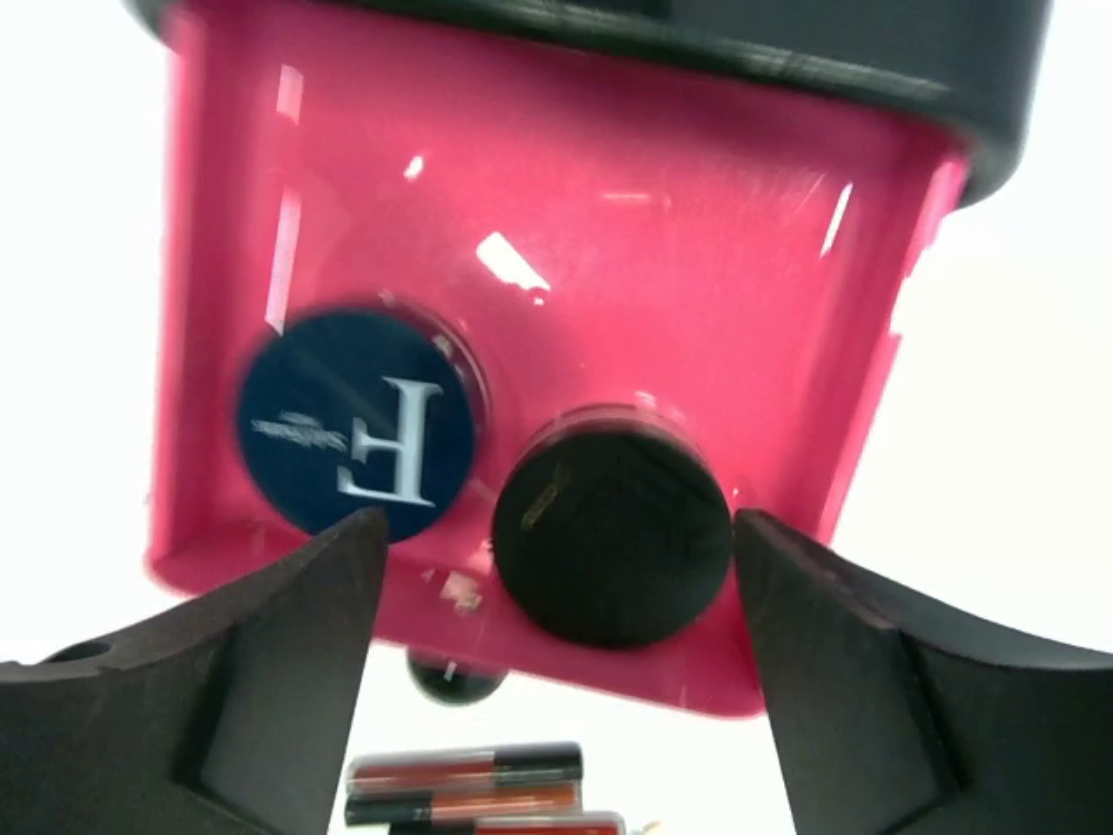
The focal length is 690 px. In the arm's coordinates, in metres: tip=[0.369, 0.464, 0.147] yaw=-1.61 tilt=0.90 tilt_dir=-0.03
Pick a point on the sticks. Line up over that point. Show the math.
Sticks: pixel (461, 785)
Spot straight below the gripper: (557, 521)
Error right in the picture: about -0.044 m
Error up in the picture: about -0.128 m
Picture right, in the arm's axes = (cos(yaw), sin(yaw)) = (cos(-1.61), sin(-1.61)) = (-0.039, -0.999)
Picture up, in the arm's axes = (-sin(yaw), cos(yaw)) = (0.999, -0.039)
Move = error right * picture right + error up * picture up = -0.044 * (-0.039, -0.999) + (-0.128) * (0.999, -0.039) = (-0.126, 0.049) m
New position = tip + move = (0.369, 0.464) + (-0.126, 0.049) = (0.243, 0.513) m
Length of the move = sqrt((-0.126)^2 + 0.049^2) = 0.135 m
Lined up before moving (within 0.02 m)? 0.135 >= 0.02, so no
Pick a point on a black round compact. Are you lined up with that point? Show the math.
Black round compact: pixel (609, 531)
Spot straight below the gripper: (557, 521)
Error right in the picture: about 0.013 m
Error up in the picture: about -0.003 m
Picture right, in the arm's axes = (cos(yaw), sin(yaw)) = (cos(-1.61), sin(-1.61)) = (-0.039, -0.999)
Picture up, in the arm's axes = (-sin(yaw), cos(yaw)) = (0.999, -0.039)
Move = error right * picture right + error up * picture up = 0.013 * (-0.039, -0.999) + (-0.003) * (0.999, -0.039) = (-0.004, -0.013) m
New position = tip + move = (0.369, 0.464) + (-0.004, -0.013) = (0.365, 0.451) m
Length of the move = sqrt((-0.004)^2 + (-0.013)^2) = 0.014 m
Lined up (within 0.02 m)? 0.014 < 0.02, so yes
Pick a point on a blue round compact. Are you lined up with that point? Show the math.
Blue round compact: pixel (357, 427)
Spot straight below the gripper: (557, 521)
Error right in the picture: about -0.049 m
Error up in the picture: about 0.023 m
Picture right, in the arm's axes = (cos(yaw), sin(yaw)) = (cos(-1.61), sin(-1.61)) = (-0.039, -0.999)
Picture up, in the arm's axes = (-sin(yaw), cos(yaw)) = (0.999, -0.039)
Move = error right * picture right + error up * picture up = -0.049 * (-0.039, -0.999) + 0.023 * (0.999, -0.039) = (0.025, 0.048) m
New position = tip + move = (0.369, 0.464) + (0.025, 0.048) = (0.394, 0.512) m
Length of the move = sqrt(0.025^2 + 0.048^2) = 0.054 m
Lined up (within 0.02 m)? 0.054 >= 0.02, so no
